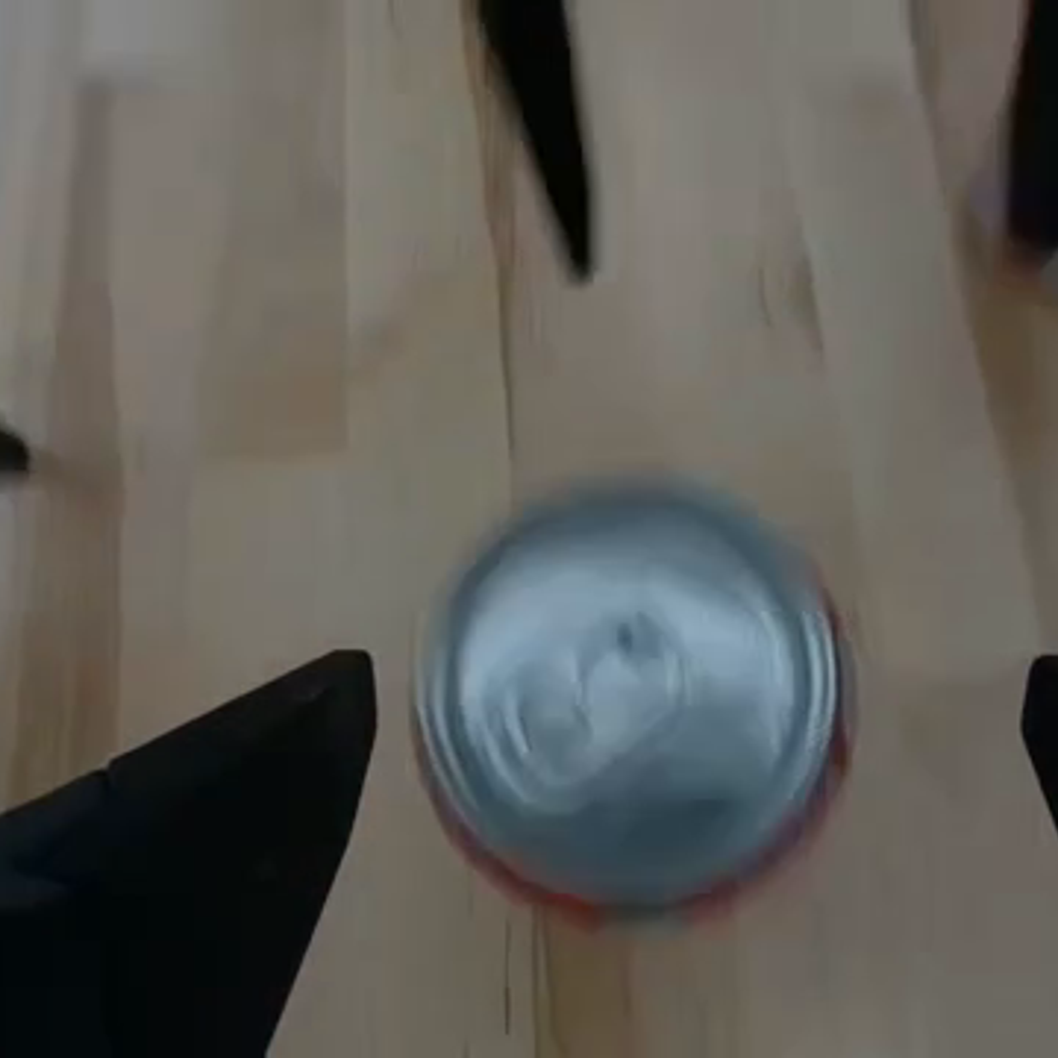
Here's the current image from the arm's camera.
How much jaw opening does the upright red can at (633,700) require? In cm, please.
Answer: 5.6
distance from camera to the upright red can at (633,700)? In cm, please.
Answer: 12.1
